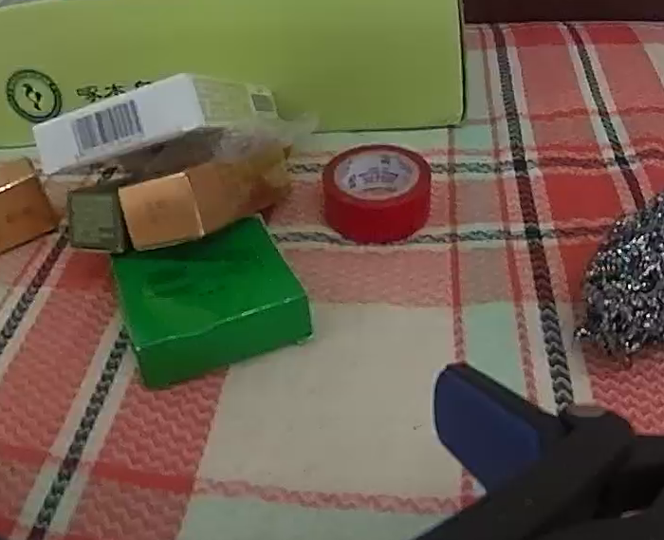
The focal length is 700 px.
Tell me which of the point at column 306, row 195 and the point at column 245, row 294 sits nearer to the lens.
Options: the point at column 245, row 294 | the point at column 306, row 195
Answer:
the point at column 245, row 294
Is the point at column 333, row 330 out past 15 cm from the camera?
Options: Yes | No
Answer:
Yes
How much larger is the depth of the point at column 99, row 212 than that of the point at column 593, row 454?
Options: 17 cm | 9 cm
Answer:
17 cm
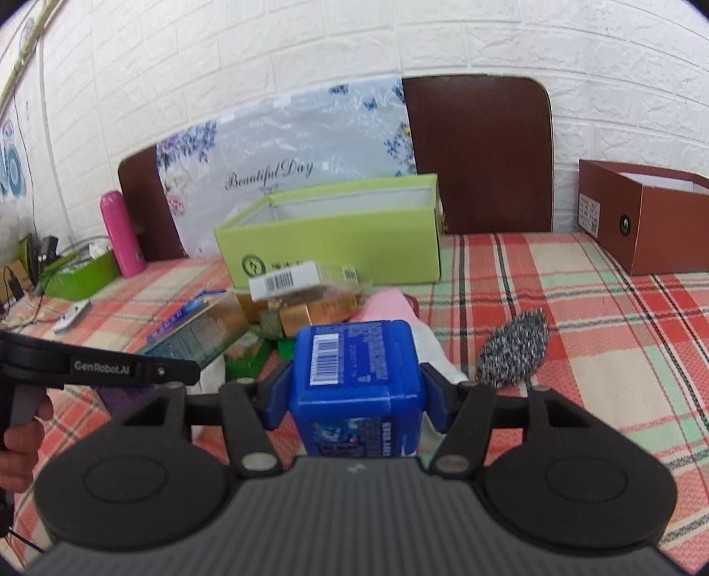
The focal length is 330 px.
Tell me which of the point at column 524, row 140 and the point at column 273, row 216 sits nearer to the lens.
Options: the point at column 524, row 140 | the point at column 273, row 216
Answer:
the point at column 524, row 140
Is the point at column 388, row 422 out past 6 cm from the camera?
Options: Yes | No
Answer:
Yes
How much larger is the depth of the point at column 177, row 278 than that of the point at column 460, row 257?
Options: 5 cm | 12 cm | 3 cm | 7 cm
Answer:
12 cm
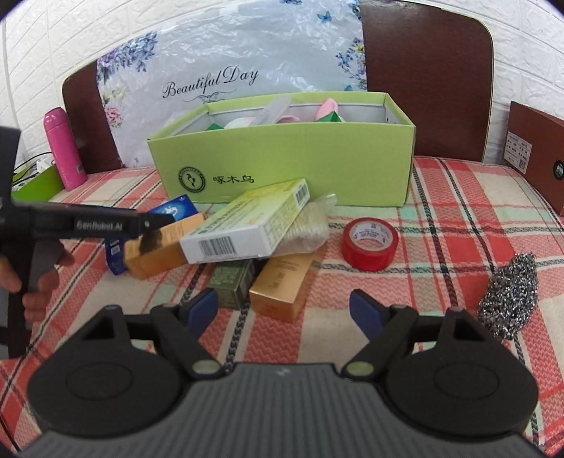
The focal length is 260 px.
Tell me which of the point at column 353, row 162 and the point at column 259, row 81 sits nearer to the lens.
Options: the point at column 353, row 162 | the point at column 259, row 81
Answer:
the point at column 353, row 162
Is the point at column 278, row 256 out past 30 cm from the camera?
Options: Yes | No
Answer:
No
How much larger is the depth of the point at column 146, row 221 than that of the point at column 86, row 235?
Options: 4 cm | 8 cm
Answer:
4 cm
